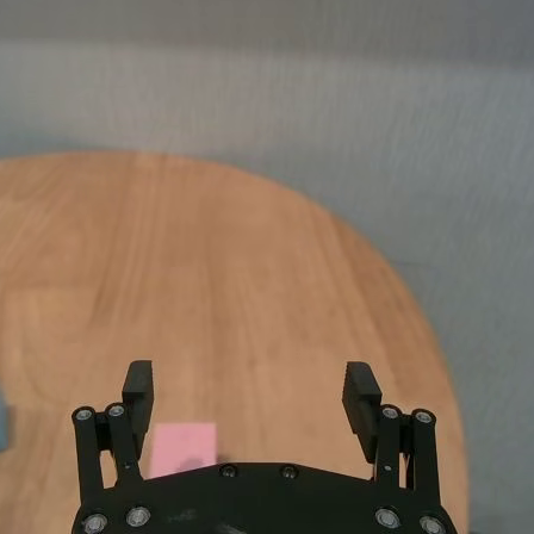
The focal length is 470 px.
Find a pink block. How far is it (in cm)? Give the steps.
Pixel: (185, 445)
Opposite edges: (153, 450), (216, 450)
Apparent size = 216 - 153 = 63 px
Real size ≈ 3.0 cm
Distance = focal length * real size / apparent size = 470 * 3.0 / 63 = 22.4 cm
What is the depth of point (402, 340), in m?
0.31
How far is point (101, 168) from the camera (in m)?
0.52
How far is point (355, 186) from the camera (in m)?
0.51
